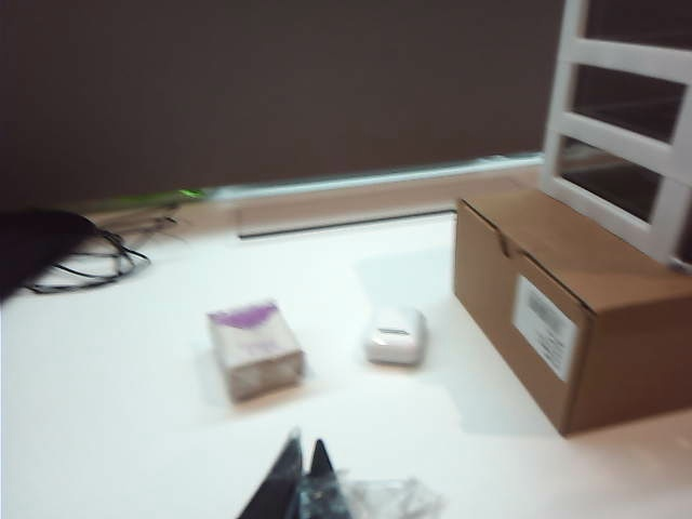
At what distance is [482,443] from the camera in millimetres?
292

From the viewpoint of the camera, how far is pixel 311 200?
659 millimetres

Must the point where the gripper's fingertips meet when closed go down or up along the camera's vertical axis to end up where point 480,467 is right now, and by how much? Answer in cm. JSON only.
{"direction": "down", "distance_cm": 7.9}

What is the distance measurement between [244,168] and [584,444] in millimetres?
503

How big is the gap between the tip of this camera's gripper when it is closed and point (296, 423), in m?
0.232

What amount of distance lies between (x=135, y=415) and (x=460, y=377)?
0.222 metres

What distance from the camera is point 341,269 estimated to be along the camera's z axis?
490mm

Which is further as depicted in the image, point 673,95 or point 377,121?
point 377,121

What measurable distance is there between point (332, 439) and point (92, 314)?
0.904ft

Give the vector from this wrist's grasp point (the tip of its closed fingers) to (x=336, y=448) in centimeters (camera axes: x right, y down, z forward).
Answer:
(-0.2, 7.5, 20.2)

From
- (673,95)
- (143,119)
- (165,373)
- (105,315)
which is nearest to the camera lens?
(673,95)

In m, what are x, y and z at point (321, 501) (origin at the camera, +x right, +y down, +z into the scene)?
(-0.005, 0.038, 0.078)

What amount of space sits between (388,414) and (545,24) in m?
0.546

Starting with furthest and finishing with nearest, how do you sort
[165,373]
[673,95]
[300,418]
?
[165,373] → [300,418] → [673,95]

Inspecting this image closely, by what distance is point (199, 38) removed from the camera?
554 millimetres

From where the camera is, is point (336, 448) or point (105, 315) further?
point (105, 315)

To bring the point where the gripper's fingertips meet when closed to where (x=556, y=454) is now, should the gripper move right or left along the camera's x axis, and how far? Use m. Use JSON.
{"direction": "right", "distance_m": 0.124}

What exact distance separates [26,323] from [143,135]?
26.4cm

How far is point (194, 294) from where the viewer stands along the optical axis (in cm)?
46.6

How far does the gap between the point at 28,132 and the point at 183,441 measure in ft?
1.521

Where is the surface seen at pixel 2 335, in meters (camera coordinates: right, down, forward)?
(-0.305, 0.065, 0.426)

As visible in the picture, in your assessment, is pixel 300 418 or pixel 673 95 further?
pixel 300 418

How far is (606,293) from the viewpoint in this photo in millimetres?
262

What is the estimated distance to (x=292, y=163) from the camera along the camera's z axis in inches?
25.51

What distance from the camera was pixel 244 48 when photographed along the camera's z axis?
569mm

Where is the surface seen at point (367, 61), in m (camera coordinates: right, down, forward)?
(0.014, -0.244, 0.600)

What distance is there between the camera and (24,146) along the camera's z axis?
1.908 ft
